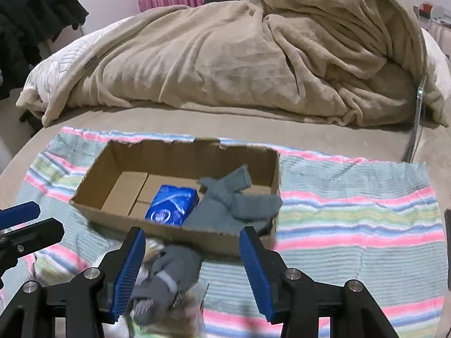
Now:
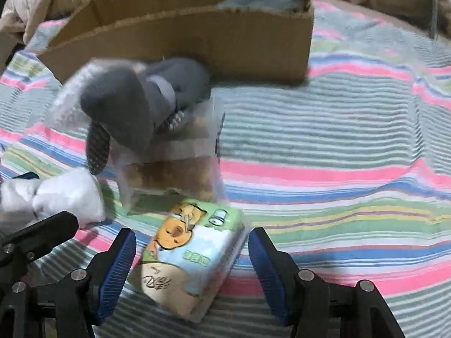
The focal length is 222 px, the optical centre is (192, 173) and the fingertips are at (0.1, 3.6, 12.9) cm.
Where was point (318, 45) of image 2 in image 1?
[289, 215]
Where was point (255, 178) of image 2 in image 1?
[224, 322]
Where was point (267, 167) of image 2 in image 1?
[232, 316]
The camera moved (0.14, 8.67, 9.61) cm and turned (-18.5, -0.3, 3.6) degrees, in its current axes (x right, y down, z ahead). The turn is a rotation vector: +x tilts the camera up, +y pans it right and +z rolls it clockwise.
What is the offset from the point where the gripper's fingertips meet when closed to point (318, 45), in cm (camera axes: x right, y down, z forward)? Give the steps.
In image 1: (289, 215)
Lens distortion: too large to triangulate
Estimated depth ≈ 16.5 cm
Right of the camera ≈ 12.4 cm
Down from the camera ≈ -12.6 cm
From the fingertips = (right, down, depth) − fingertips = (12.4, -12.6, 16.5) − (0.1, 3.6, 12.9) = (12.3, -16.2, 3.6) cm
Is that point where the fingertips would close? no
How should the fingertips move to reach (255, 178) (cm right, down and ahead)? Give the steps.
In image 1: (224, 322)
Lens distortion: too large to triangulate
Estimated depth ≈ 14.5 cm
Right of the camera ≈ 4.3 cm
Down from the camera ≈ 0.4 cm
From the fingertips = (right, down, depth) − fingertips = (4.3, 0.4, 14.5) − (0.1, 3.6, 12.9) = (4.2, -3.2, 1.6) cm
Is that point where the fingertips would close? no
